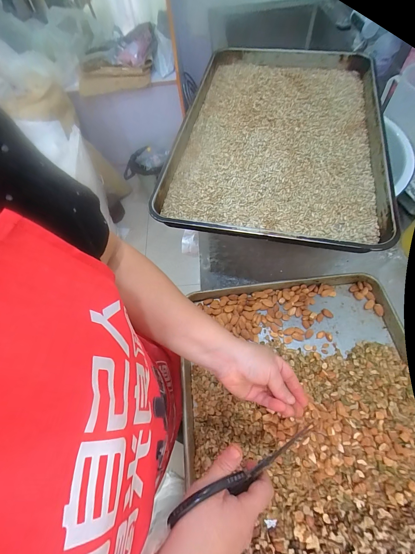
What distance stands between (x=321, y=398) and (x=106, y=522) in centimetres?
36.9

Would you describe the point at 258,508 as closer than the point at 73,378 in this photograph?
No

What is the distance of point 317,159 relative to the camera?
1.639ft

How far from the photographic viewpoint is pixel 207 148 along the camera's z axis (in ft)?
1.741

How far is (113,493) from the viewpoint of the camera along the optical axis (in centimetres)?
16.1

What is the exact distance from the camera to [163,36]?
1154mm

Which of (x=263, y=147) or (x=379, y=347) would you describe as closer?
(x=379, y=347)

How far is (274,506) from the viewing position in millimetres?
355

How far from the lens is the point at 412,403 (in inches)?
15.97

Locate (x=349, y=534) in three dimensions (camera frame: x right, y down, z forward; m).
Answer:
(0.190, 0.346, 0.334)

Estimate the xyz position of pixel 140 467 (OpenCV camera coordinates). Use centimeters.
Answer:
(-5.5, 15.5, 20.3)

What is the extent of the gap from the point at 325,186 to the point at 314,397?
375 millimetres

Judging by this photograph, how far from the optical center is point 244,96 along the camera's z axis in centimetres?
62.0

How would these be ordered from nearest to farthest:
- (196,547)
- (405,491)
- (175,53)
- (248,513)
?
(196,547) → (248,513) → (405,491) → (175,53)

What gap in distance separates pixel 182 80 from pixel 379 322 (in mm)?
1656

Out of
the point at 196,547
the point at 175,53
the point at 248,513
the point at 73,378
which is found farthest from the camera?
the point at 175,53

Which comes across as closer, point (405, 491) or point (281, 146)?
point (405, 491)

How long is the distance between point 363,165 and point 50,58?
179.3 cm

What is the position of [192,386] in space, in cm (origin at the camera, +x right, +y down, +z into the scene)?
(-2.7, 19.6, 44.6)

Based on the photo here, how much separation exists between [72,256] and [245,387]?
0.264 m

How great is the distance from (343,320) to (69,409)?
48.7 centimetres

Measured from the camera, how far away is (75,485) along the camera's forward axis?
0.145 meters

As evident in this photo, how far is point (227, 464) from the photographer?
0.874 ft
